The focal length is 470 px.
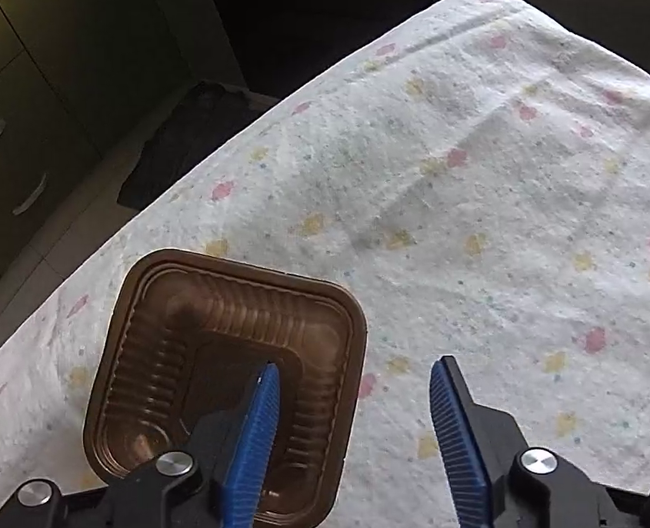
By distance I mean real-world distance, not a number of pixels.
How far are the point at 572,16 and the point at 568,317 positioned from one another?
0.654 metres

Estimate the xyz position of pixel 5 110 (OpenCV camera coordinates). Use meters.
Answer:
(-0.818, -0.385, 0.955)

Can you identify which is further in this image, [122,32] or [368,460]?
[122,32]

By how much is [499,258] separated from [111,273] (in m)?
0.142

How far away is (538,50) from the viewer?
0.191m

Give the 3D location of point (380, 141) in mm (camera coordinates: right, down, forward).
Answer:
(21, -47, 175)

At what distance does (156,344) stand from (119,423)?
25 millimetres

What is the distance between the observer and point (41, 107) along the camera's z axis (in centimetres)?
104.1

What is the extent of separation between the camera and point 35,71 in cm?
97.8

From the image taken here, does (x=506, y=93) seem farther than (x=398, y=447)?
Yes

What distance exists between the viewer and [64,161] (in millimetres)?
1167

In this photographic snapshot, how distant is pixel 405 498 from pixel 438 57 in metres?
0.174

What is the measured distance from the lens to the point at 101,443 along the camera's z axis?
112 millimetres

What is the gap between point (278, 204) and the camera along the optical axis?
6.57 inches

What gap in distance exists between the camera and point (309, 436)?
124 millimetres

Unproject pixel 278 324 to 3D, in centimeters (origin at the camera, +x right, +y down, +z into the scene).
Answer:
(-1.3, 1.7, 12.9)

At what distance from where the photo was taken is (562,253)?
0.492ft

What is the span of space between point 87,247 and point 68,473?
4.084ft

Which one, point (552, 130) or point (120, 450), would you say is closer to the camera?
point (120, 450)

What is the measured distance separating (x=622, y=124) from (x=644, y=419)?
12.6 cm

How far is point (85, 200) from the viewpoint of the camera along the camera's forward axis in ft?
4.204

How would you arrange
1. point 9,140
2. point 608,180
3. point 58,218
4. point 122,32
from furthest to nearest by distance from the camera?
point 58,218 → point 122,32 → point 9,140 → point 608,180

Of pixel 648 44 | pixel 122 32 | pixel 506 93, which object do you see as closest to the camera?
pixel 506 93
